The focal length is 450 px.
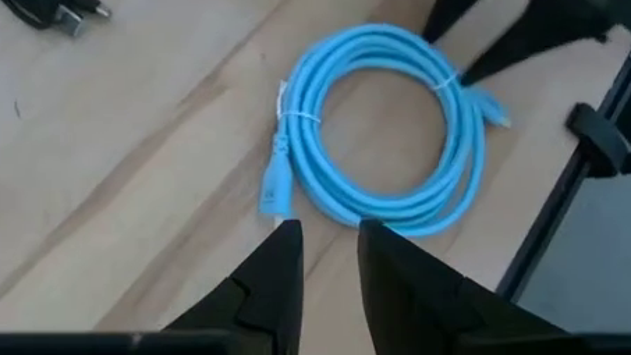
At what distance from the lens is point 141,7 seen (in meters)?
0.244

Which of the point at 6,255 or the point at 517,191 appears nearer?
the point at 6,255

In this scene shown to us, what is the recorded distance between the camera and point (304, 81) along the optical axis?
10.37 inches

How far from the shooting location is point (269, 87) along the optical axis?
0.267 meters

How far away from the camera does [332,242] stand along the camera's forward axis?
0.270 metres

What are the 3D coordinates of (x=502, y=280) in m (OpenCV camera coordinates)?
(0.124, 0.068, 0.311)

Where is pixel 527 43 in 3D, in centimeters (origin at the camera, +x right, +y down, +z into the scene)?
(12.2, -7.8, 26.5)

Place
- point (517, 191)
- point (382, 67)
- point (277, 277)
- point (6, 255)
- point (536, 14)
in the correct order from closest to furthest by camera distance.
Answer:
point (277, 277) → point (6, 255) → point (536, 14) → point (382, 67) → point (517, 191)

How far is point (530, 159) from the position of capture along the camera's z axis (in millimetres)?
334

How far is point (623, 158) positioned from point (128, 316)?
0.369 metres

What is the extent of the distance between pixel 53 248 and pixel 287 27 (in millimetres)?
181

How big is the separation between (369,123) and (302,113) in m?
0.051

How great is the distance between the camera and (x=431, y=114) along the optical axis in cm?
30.6

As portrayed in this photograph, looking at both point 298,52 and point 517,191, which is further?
point 517,191

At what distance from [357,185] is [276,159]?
5.3 cm

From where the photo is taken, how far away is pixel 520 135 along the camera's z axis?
1.094ft

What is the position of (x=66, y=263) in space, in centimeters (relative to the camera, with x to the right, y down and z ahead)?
(-12.4, 4.3, 21.7)

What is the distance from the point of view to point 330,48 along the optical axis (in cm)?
27.2

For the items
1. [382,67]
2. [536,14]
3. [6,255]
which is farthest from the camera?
[382,67]

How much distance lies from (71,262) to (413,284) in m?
0.200

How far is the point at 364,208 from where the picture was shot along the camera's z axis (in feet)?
0.893

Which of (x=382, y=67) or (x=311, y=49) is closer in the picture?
(x=311, y=49)

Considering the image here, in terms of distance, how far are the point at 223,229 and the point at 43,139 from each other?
0.338 feet
